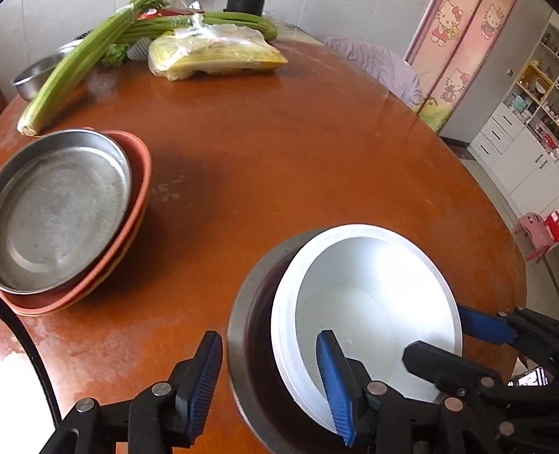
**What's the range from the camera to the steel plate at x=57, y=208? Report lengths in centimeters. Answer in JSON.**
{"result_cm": 14.7}

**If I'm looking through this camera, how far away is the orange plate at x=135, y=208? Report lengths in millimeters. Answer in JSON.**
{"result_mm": 145}

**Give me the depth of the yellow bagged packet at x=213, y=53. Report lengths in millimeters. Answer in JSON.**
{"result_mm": 323}

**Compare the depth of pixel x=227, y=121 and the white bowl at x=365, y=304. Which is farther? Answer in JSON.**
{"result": "pixel x=227, y=121"}

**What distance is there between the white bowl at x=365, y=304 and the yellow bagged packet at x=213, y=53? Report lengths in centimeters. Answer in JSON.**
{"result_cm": 38.0}

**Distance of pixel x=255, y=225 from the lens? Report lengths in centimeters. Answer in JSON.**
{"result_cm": 20.5}

